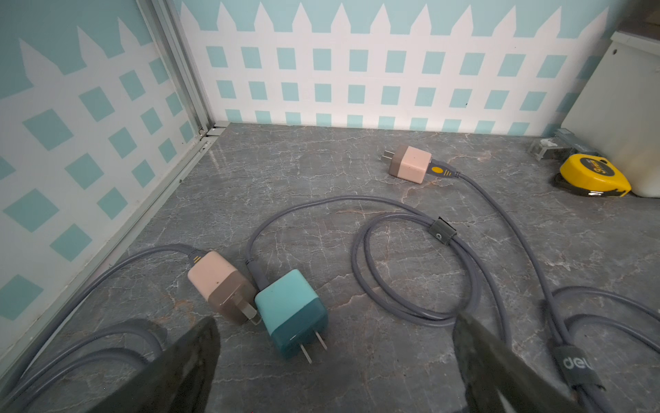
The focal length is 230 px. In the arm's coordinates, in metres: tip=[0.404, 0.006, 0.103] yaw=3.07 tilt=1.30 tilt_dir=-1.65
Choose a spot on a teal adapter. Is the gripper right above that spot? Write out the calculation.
Teal adapter: at (290, 315)
Going straight down, the gripper lands at: (331, 386)
Gap right in the picture ≈ -0.029 m
Gap up in the picture ≈ 0.033 m
Picture right, in the arm's axes = (cos(yaw), sin(yaw)) = (cos(3.07), sin(3.07)) = (-0.997, 0.072)
Picture up, in the arm's axes = (-sin(yaw), cos(yaw)) = (-0.072, -0.997)
Move = gap right × picture right + gap up × picture up = -0.029 × (-0.997, 0.072) + 0.033 × (-0.072, -0.997) = (0.027, -0.035) m
Target = tip + move = (0.404, 0.006) + (0.027, -0.035) = (0.431, -0.029) m
Length of the move = √(0.027² + (-0.035)²) = 0.044 m
Lined up (within 0.02 m)? 0.044 ≥ 0.02, so no
